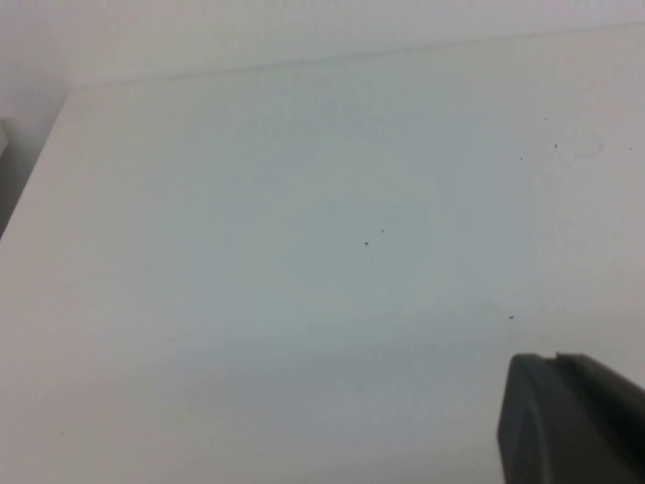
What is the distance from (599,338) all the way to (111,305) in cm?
26.2

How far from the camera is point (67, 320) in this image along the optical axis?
0.35 meters

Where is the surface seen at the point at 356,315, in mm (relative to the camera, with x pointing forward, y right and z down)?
(330, 17, 36)

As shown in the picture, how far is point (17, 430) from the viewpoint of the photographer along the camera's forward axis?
11.63 inches

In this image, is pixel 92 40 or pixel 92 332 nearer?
pixel 92 332

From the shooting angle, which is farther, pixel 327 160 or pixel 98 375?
pixel 327 160

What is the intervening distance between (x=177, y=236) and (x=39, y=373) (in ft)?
0.39

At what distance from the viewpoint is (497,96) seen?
19.68 inches

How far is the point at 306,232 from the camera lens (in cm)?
38.9

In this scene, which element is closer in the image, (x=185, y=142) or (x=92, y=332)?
(x=92, y=332)

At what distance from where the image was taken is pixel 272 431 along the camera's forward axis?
0.918ft

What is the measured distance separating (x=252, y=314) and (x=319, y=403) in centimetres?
7.3

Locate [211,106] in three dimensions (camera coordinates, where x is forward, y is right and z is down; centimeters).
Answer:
(54.3, -10.0, -12.5)

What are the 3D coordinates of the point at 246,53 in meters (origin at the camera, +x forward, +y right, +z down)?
(0.582, -0.074, -0.183)

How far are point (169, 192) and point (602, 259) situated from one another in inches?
11.28

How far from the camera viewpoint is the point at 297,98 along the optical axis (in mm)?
536

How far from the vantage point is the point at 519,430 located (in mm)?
106

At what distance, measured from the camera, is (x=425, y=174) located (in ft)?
1.39

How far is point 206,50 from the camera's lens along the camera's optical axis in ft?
1.90

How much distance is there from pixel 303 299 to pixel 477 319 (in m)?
0.09

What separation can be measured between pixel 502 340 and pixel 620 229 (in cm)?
11.5
